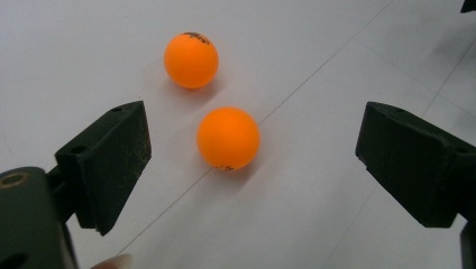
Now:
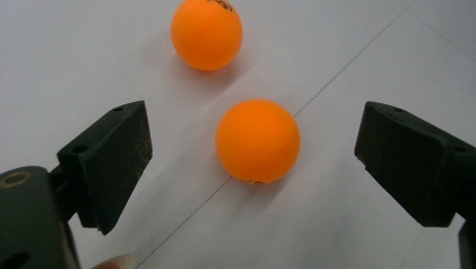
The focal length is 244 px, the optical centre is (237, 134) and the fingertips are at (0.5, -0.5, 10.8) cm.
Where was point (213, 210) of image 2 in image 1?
[195, 196]
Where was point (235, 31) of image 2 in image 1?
[212, 59]
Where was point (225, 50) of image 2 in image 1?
[205, 73]
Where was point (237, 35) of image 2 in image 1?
[214, 61]
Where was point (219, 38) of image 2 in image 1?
[199, 64]
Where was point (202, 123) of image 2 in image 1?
[189, 129]
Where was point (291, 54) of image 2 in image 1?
[260, 74]
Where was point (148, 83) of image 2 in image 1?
[147, 99]
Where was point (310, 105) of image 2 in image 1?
[275, 113]
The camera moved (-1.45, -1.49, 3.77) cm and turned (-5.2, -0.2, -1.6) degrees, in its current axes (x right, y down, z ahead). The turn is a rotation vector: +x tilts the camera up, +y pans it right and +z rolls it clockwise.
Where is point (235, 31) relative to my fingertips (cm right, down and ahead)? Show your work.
Match in image 1: (212, 59)
Lens distortion: small
Corrected for the turn = (212, 59) rotated by (5.2, 0.2, 1.6) degrees = (215, 33)
Shift in x = 215 - 235 = -20 px
Pixels from centre = 215 - 237 = -22 px
Depth = (focal length * move right - pixels from centre * move ahead) / shift = (244 * (-1.45) - (-22) * 3.77) / (-20) = (-353.8 - (-82.94)) / (-20) = -270.86 / (-20) = 13.5 cm
Right of the camera = (x - centre x) * depth / focal length = (235 - 237) * 13.5 / 244 = -0.1 cm
Down from the camera = (y - centre y) * depth / focal length = (31 - 134) * 13.5 / 244 = -5.7 cm
From the fingertips = (right, down, depth) - fingertips = (-0.1, -5.7, 13.5) - (0.5, -0.5, 10.8) = (-0.6, -5.2, 2.7) cm
Would the fingertips close on that exact spot? no
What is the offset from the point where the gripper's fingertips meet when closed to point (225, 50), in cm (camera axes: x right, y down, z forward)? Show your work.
Match in image 1: (205, 73)
Lens distortion: small
Corrected for the turn = (205, 73) rotated by (5.2, 0.2, 1.6) degrees = (207, 48)
Shift in x = 207 - 225 = -18 px
Pixels from centre = 207 - 237 = -30 px
Depth = (focal length * move right - pixels from centre * move ahead) / shift = (244 * (-1.45) - (-30) * 3.77) / (-18) = (-353.8 - (-113.1)) / (-18) = -240.7 / (-18) = 13.4 cm
Right of the camera = (x - centre x) * depth / focal length = (225 - 237) * 13.4 / 244 = -0.7 cm
Down from the camera = (y - centre y) * depth / focal length = (50 - 134) * 13.4 / 244 = -4.6 cm
From the fingertips = (right, down, depth) - fingertips = (-0.7, -4.6, 13.4) - (0.5, -0.5, 10.8) = (-1.2, -4.1, 2.6) cm
Would the fingertips close on that exact spot? no
